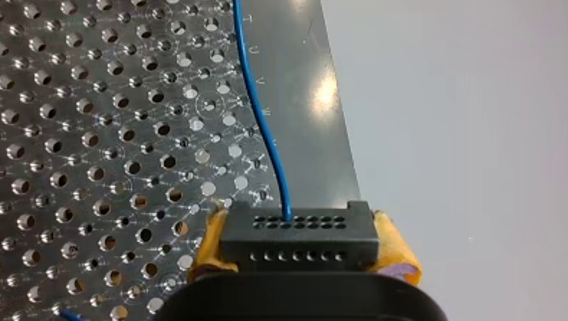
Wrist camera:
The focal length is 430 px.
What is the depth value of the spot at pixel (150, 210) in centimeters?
About 25.2 cm from the camera.

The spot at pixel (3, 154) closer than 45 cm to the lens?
Yes

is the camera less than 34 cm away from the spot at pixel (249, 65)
Yes

